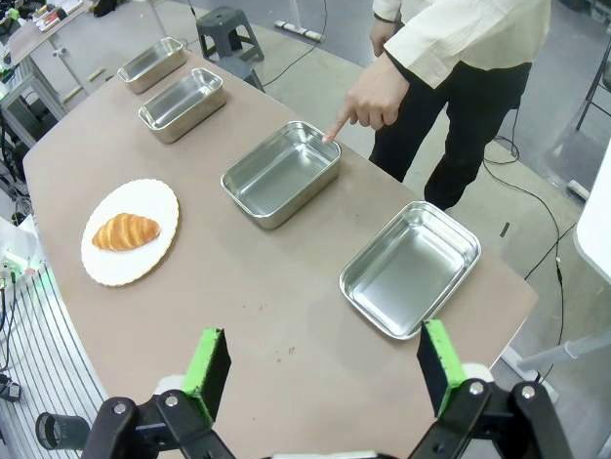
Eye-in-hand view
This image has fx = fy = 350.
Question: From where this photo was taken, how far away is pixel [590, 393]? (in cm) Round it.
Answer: The depth is 99 centimetres.

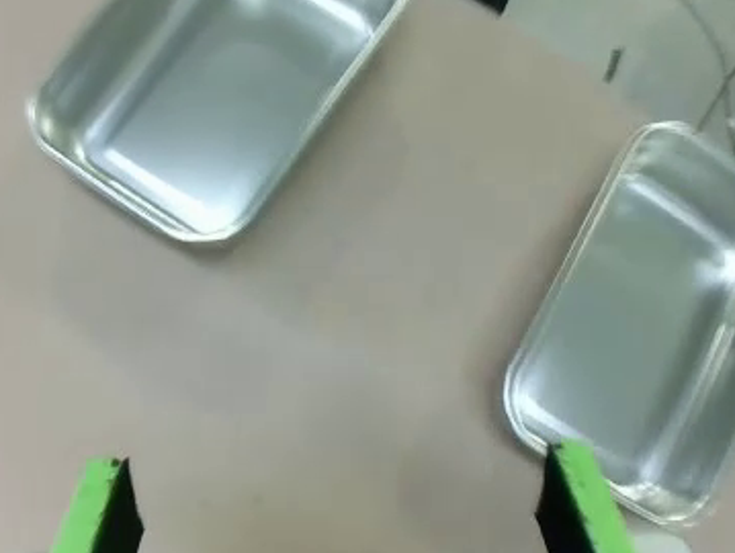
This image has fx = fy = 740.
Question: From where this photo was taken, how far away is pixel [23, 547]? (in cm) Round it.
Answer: The depth is 33 centimetres.

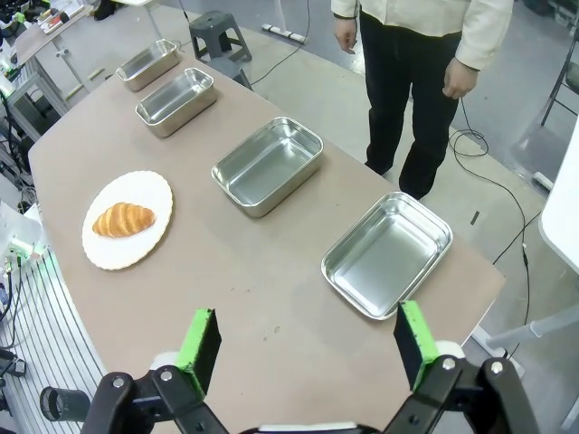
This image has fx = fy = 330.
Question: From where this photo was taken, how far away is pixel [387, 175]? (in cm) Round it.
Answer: The depth is 163 centimetres.

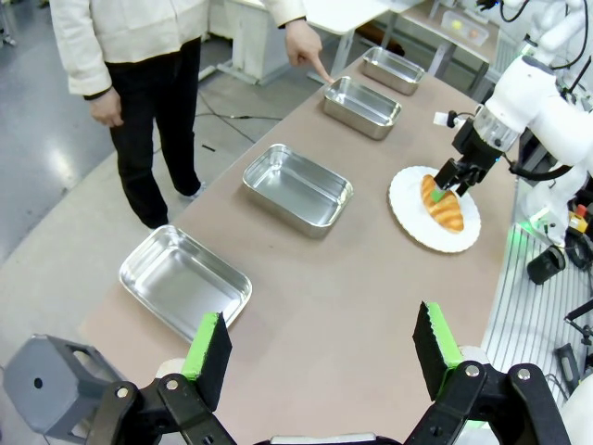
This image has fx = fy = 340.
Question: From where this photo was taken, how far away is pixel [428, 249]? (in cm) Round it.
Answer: The depth is 63 centimetres.

